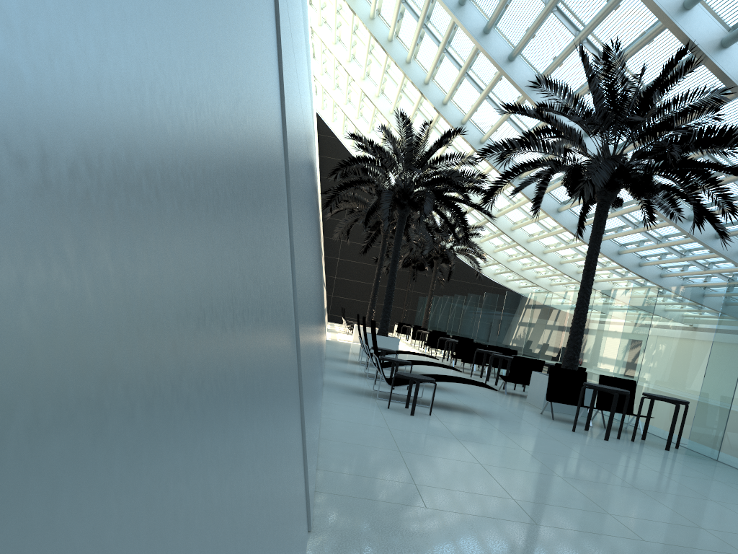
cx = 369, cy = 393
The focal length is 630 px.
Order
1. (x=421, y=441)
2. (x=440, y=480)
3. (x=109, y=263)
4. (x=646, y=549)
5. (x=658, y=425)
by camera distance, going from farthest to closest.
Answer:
(x=658, y=425) → (x=421, y=441) → (x=440, y=480) → (x=646, y=549) → (x=109, y=263)

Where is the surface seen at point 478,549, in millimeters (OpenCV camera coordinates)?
(668, 943, 3819)

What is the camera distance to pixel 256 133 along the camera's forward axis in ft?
6.32

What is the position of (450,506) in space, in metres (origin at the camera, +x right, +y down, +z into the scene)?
(0.59, 0.82, 4.60)

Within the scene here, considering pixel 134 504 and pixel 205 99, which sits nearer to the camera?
pixel 134 504

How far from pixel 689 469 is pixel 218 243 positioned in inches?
328

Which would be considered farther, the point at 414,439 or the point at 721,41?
the point at 721,41

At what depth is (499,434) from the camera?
8231mm

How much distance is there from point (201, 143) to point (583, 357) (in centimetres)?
1466

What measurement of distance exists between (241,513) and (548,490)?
481 cm

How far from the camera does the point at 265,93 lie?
7.63 ft

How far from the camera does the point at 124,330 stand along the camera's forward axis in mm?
589

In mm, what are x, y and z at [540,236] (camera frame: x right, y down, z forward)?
(7570, -6940, 27788)

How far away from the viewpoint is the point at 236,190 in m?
1.41

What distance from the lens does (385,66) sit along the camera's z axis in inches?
968

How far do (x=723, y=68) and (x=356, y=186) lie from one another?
9370mm

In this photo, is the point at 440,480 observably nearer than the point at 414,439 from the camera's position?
Yes

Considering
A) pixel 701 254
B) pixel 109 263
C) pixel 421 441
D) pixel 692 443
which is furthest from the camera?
pixel 701 254

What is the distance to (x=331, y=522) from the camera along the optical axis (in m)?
3.83

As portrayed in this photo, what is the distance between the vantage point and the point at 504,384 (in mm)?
13789

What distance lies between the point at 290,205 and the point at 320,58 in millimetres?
32222

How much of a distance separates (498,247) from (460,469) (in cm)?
3181

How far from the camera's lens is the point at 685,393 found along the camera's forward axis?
10.4 m
